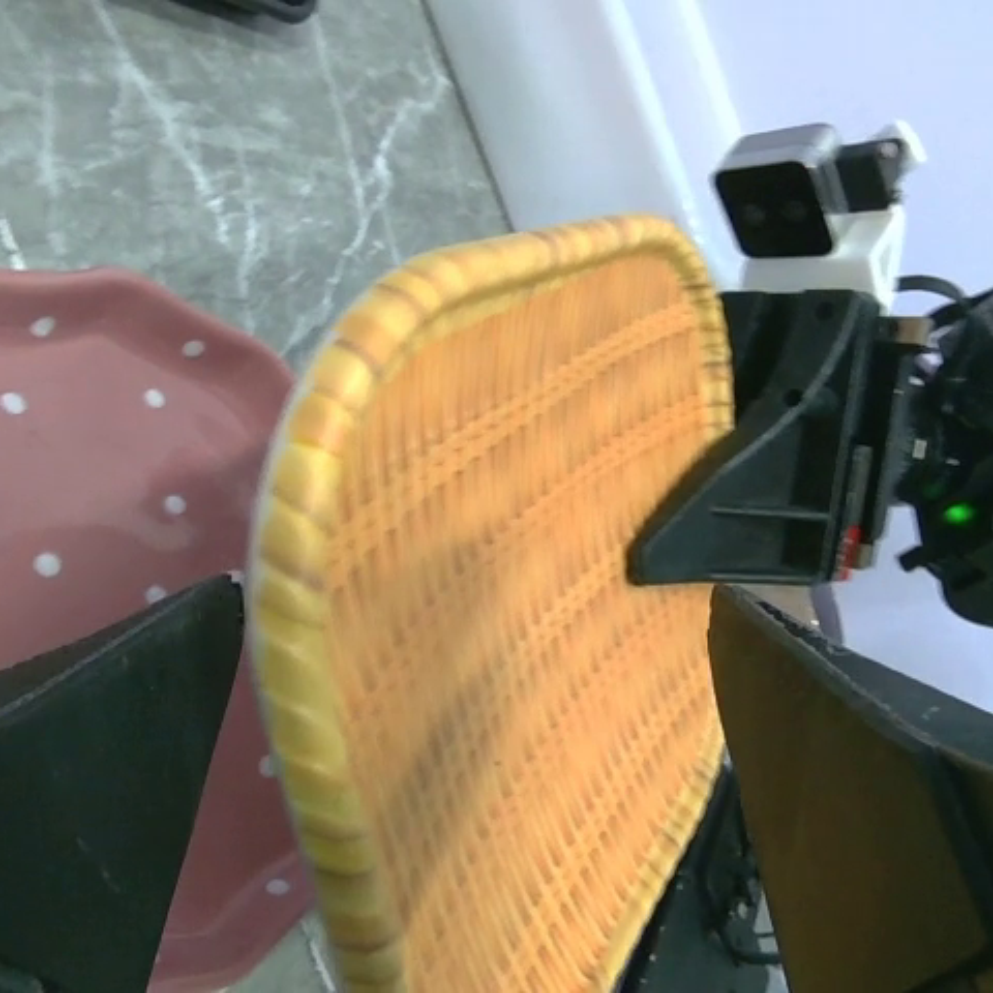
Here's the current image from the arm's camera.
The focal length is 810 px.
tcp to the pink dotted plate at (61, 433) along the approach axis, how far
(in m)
Close to 0.073 m.

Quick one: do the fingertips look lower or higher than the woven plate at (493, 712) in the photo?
The fingertips are higher in the photo.

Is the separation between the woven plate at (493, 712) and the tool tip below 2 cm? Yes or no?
No.

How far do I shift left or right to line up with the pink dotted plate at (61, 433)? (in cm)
11.8 cm left, more or less.

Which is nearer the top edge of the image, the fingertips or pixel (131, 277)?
Pixel (131, 277) is nearer the top of the image than the fingertips.

